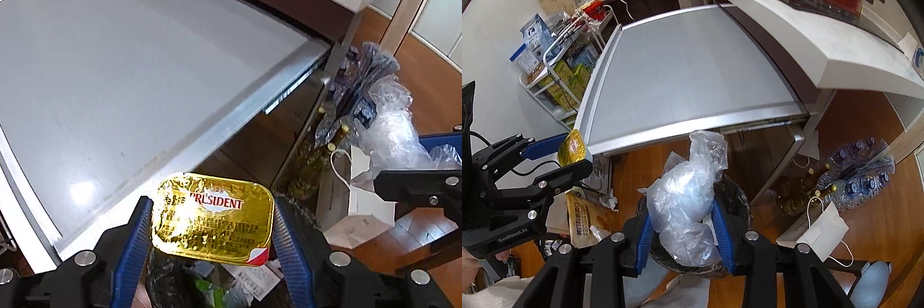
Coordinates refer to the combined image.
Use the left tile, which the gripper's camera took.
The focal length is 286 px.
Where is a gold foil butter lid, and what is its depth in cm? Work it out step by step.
Location: (212, 222)
Endpoints: (206, 260), (219, 177)
Span in the image = sqrt((219 - 206)^2 + (260 - 177)^2) = 84 px
True span: about 3.4 cm
Distance from the camera = focal length * true span / span in the image = 286 * 3.4 / 84 = 11.6 cm
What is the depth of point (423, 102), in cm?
135.4
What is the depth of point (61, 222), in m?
0.20
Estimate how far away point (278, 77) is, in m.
0.29
